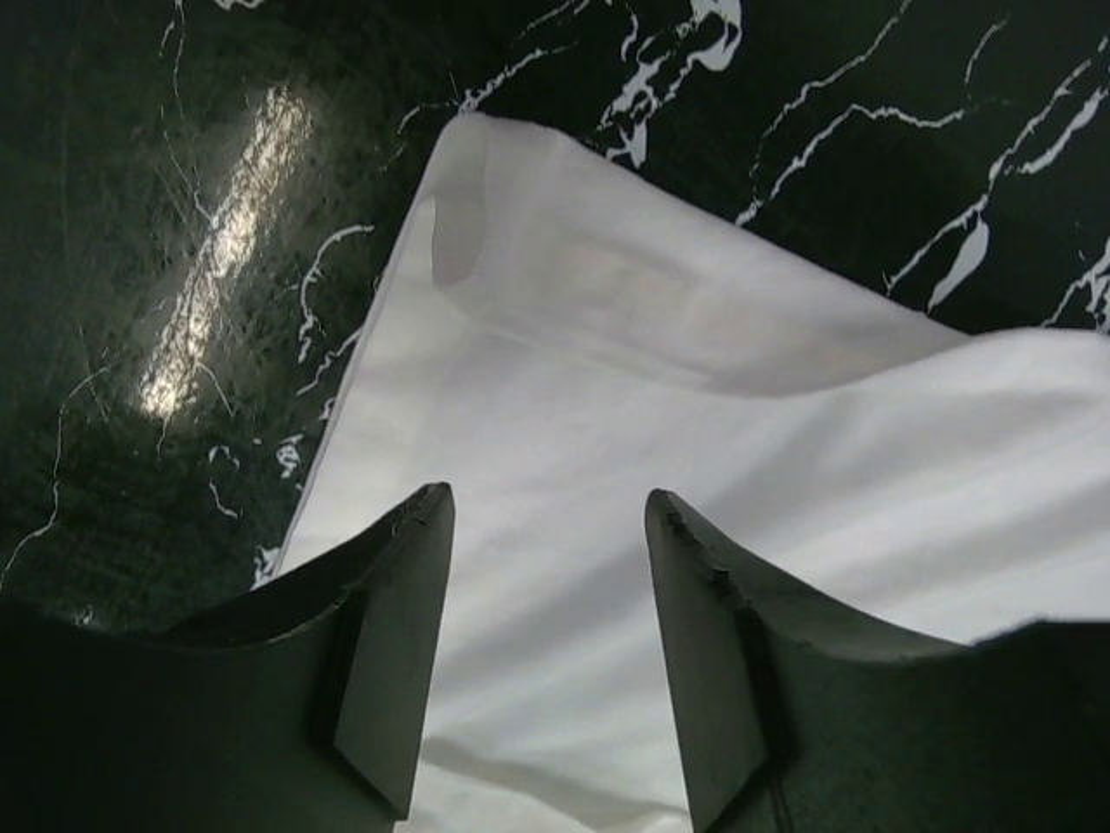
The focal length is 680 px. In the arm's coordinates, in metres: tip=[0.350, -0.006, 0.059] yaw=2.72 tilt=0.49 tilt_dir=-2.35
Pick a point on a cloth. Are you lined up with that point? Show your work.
Cloth: at (580, 346)
Going straight down, the gripper lands at: (519, 423)
Gap right in the image: about 0.017 m
Gap up in the image: about 0.022 m
Image right, in the arm's axes = (cos(yaw), sin(yaw)) = (cos(2.72), sin(2.72)) = (-0.912, 0.409)
Image up, in the arm's axes = (-sin(yaw), cos(yaw)) = (-0.409, -0.912)
Move = gap right * image right + gap up * image up = 0.017 * (-0.912, 0.409) + 0.022 * (-0.409, -0.912) = (-0.025, -0.013) m
Target = tip + move = (0.350, -0.006) + (-0.025, -0.013) = (0.325, -0.019) m
Distance to move = sqrt((-0.025)^2 + (-0.013)^2) = 0.028 m
Lined up (within 0.02 m)? 0.028 >= 0.02, so no
